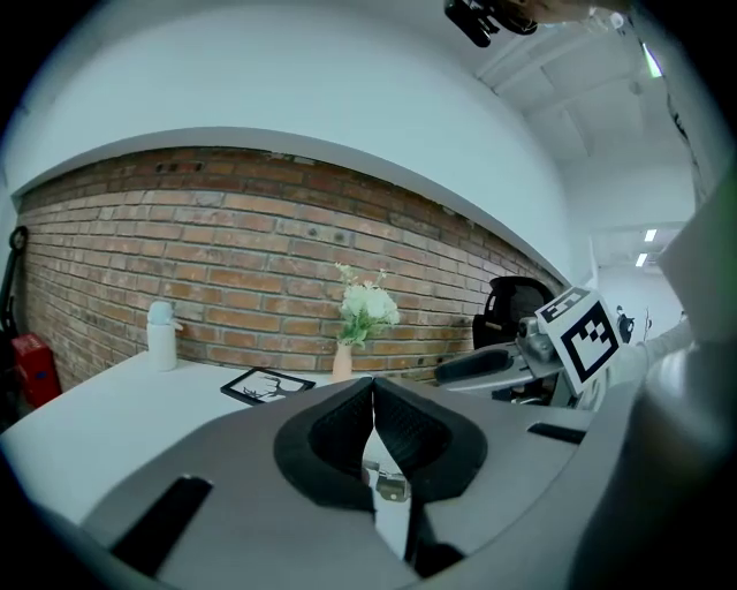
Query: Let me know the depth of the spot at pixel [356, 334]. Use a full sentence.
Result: From where the picture was taken, the spot at pixel [356, 334] is about 444 mm away.
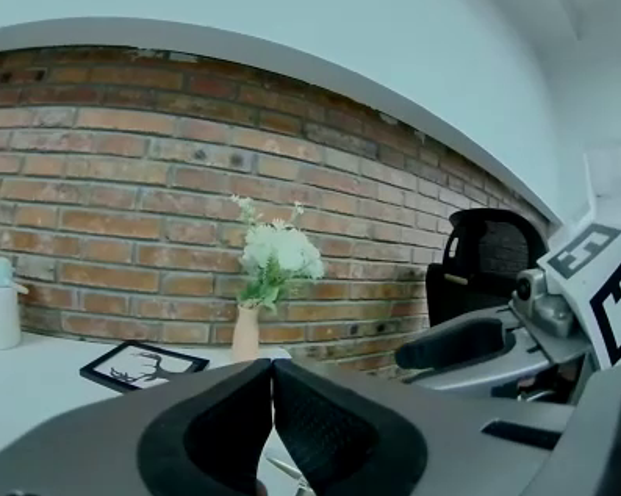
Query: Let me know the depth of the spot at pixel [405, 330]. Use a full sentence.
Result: From where the picture was taken, the spot at pixel [405, 330] is about 789 mm away.
